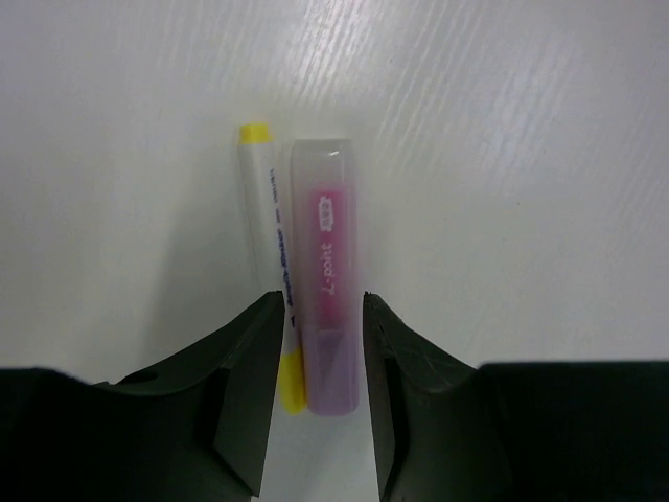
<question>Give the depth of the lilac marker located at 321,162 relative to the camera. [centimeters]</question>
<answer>About 14.9 centimeters.</answer>
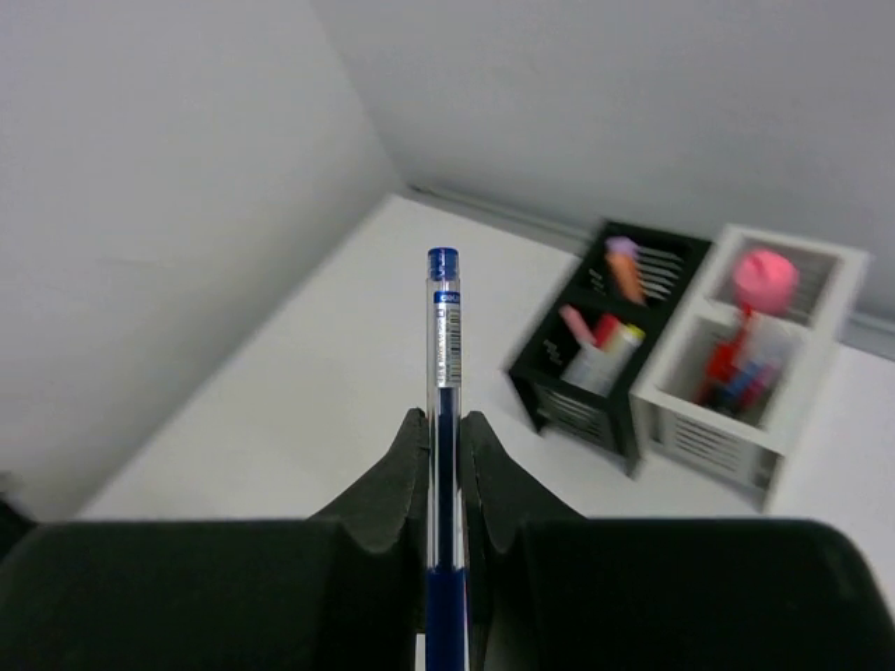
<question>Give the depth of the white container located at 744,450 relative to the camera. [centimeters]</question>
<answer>About 39.4 centimeters.</answer>
